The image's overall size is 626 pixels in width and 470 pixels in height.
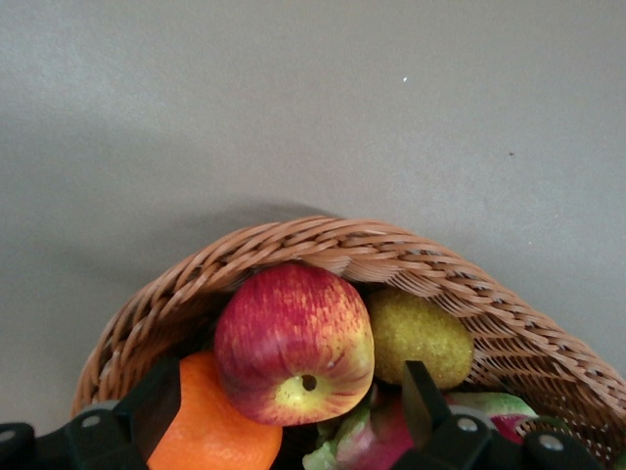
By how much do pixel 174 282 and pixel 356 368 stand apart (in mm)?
88

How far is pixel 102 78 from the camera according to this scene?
0.687 ft

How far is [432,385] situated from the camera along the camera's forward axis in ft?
0.42

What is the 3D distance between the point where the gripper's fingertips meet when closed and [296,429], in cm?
7.5

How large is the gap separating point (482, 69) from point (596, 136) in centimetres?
8.9

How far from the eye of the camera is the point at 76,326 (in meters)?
0.23

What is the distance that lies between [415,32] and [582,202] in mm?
156

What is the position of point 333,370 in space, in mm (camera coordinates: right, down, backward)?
(7, 52, -149)

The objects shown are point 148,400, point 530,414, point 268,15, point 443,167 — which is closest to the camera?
point 148,400

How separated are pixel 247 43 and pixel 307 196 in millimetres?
93

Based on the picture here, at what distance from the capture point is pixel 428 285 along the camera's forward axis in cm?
19.3

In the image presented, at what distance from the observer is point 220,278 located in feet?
0.56

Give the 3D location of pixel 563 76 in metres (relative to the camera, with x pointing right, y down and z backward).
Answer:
(0.154, -0.101, -0.233)

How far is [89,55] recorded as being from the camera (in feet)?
0.68

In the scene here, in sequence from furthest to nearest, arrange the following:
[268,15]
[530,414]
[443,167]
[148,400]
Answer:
1. [443,167]
2. [268,15]
3. [530,414]
4. [148,400]

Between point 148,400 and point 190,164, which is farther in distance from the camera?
point 190,164

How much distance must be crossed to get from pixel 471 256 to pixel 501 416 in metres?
0.10

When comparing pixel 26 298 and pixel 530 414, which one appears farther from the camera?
pixel 26 298

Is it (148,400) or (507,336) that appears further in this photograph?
(507,336)

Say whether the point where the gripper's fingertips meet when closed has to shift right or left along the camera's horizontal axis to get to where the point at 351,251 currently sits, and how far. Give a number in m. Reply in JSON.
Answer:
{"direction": "right", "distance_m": 0.027}

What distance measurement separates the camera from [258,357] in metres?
0.15

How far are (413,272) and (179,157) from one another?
147mm

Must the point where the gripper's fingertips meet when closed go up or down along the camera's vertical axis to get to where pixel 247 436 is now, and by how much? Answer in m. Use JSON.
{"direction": "down", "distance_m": 0.027}

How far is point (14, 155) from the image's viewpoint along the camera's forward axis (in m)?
0.21

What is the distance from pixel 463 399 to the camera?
19.0 cm

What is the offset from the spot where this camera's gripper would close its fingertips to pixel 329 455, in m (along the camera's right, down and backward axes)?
(0.017, 0.044, -0.021)

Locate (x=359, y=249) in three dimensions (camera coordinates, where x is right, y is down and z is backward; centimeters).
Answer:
(2.0, 0.5, -17.6)
